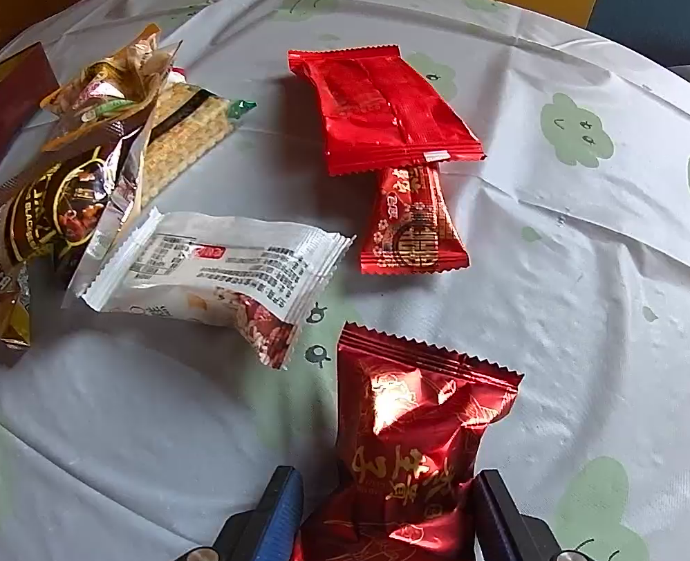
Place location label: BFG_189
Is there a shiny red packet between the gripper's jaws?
Yes, a shiny red packet is between the jaws.
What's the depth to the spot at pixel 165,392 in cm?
13 centimetres
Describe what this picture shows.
A gripper reaches around a shiny red packet on a table with a pale, patterned cover, with other wrapped snacks in red, white and gold packaging lying nearby.
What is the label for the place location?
The place location label is BFG_189.
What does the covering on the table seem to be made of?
It seems to be made of thin, wrinkled plastic.
